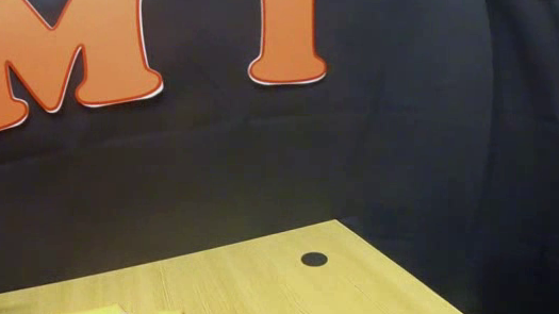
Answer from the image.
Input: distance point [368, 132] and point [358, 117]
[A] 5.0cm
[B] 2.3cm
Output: A
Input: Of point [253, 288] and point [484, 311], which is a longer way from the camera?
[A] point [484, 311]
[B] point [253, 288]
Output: A
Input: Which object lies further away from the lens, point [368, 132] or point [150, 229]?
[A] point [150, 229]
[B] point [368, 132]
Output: B
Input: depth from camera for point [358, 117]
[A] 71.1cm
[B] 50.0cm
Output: A
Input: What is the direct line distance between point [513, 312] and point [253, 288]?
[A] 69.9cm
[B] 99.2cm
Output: A
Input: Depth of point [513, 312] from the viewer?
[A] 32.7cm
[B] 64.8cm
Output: B
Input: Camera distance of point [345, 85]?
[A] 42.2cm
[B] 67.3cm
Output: B
